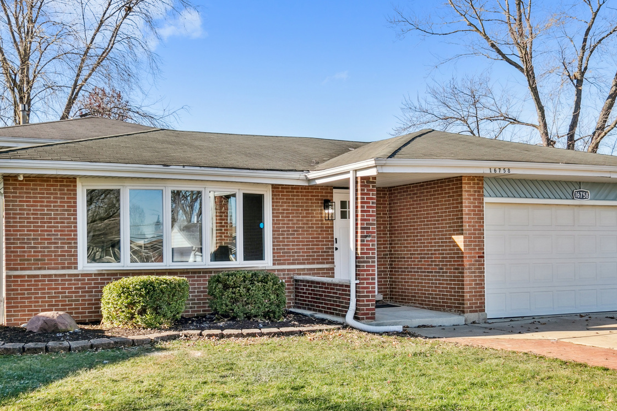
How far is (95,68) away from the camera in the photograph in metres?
23.7

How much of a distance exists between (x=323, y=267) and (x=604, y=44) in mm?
19884

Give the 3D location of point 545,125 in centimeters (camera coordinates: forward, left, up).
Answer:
(2530, -1029, 346)

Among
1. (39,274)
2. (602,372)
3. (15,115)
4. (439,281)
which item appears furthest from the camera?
(15,115)

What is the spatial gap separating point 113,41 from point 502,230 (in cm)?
1962

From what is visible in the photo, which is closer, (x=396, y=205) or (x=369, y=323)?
(x=369, y=323)

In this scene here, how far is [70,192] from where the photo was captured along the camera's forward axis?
8967mm

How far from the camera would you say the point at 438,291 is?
413 inches

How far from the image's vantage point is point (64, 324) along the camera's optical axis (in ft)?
26.0

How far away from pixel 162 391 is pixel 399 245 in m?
7.45

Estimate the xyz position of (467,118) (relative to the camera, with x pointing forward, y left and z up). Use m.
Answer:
(25.97, -7.14, 3.90)

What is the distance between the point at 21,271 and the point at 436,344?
20.8 ft

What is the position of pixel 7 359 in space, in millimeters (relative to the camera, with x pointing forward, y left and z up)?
(6409, 3559, -1821)

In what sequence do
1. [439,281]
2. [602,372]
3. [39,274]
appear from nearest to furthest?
[602,372]
[39,274]
[439,281]

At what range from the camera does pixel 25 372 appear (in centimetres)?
569

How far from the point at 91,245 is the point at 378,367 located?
5.38 m

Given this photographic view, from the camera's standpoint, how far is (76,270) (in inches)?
352

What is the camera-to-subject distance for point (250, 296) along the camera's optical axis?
9138 mm

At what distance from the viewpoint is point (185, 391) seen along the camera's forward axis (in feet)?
16.5

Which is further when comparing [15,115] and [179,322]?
[15,115]

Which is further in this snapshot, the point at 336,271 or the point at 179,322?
the point at 336,271

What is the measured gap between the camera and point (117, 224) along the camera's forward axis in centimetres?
933

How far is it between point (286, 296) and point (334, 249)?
1.43m
